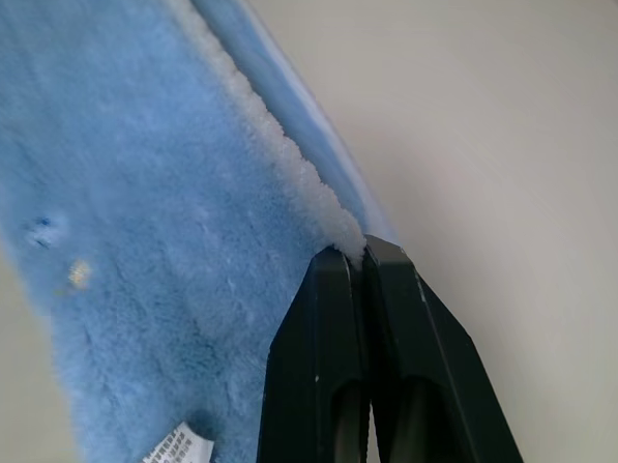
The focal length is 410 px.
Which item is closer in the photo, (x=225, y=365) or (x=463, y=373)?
(x=463, y=373)

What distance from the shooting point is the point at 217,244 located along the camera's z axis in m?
0.117

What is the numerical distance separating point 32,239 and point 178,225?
1.89 inches

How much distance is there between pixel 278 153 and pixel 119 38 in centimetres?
7.6

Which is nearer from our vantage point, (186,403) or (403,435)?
(403,435)

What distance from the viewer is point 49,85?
0.141 metres

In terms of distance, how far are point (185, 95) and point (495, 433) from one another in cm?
11.7

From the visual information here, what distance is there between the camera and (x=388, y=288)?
0.070 meters

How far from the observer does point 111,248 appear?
125 mm

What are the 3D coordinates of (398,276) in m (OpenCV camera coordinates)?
(0.016, 0.008, 0.073)

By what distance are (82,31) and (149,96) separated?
4.0 cm

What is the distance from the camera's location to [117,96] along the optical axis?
135 mm

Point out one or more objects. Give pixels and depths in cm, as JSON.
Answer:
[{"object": "towel", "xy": [141, 192], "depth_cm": 12.8}, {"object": "white label", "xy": [176, 457], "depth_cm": 10.5}]

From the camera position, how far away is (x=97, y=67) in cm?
13.9

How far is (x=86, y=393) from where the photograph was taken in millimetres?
110

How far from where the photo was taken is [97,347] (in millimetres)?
115

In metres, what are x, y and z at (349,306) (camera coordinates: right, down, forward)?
(0.007, 0.013, 0.069)
